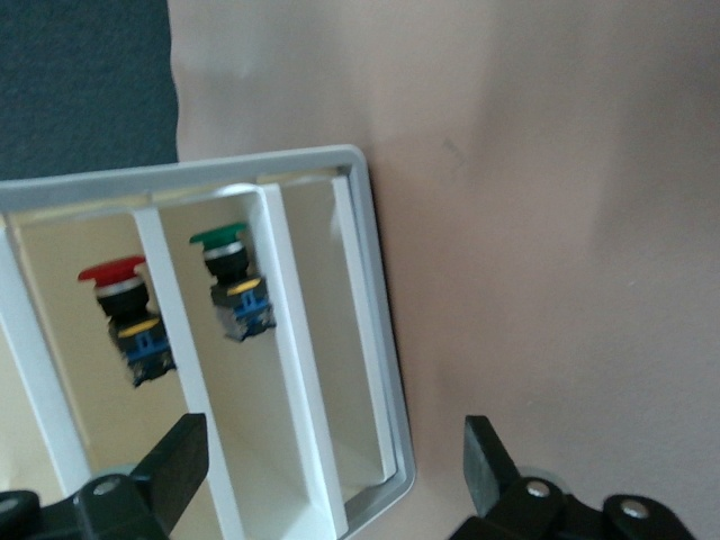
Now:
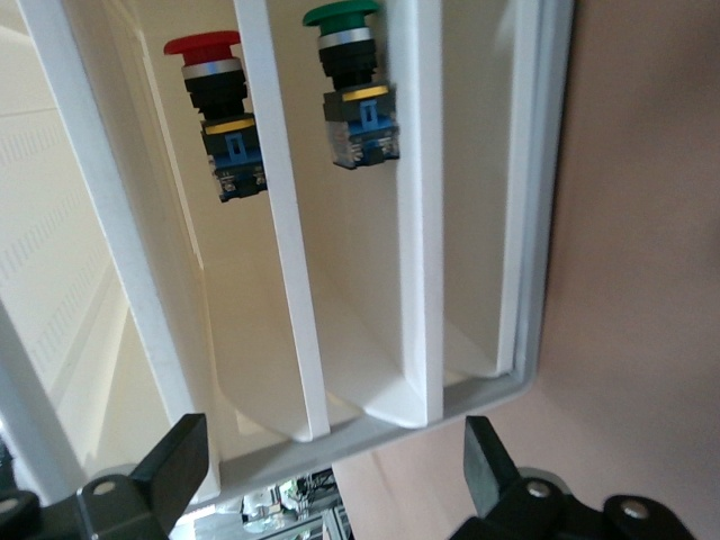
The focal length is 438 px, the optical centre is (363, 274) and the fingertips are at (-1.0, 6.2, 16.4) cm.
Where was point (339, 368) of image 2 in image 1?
[252, 512]
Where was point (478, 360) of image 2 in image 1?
[368, 469]
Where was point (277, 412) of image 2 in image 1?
out of view
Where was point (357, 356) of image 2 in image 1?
[266, 496]
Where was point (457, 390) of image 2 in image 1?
[356, 502]
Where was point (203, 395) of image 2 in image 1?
out of view
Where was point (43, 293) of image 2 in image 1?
out of view
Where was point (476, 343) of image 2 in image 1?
[364, 455]
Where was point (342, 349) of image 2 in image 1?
[252, 493]
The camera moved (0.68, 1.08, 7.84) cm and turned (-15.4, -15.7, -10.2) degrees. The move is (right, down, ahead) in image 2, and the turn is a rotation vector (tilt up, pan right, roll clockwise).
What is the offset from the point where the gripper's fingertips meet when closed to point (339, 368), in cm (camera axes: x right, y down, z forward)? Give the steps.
Same point in image 1: (252, 512)
Lens distortion: small, but the parallax is too slight for a reliable depth
Depth ≈ 32.2 cm
Right of the camera = (x - centre x) * depth / focal length = (339 - 363) * 32.2 / 438 = -1.8 cm
Down from the camera = (y - centre y) * depth / focal length = (368 - 274) * 32.2 / 438 = 6.9 cm
Offset = (right, down, depth) - fingertips = (-1.8, 6.9, 32.2) - (-1.0, 6.2, 16.4) = (-0.8, 0.7, 15.8) cm
Between the fingers? no
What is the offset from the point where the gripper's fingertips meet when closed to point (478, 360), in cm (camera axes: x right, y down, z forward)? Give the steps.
Same point in image 1: (368, 469)
Lens distortion: small, but the parallax is too slight for a reliable depth
Depth ≈ 31.0 cm
Right of the camera = (x - centre x) * depth / focal length = (478 - 363) * 31.0 / 438 = 8.1 cm
Down from the camera = (y - centre y) * depth / focal length = (360 - 274) * 31.0 / 438 = 6.1 cm
Offset = (right, down, depth) - fingertips = (8.1, 6.1, 31.0) - (-1.0, 6.2, 16.4) = (9.1, -0.1, 14.6) cm
Between the fingers? no
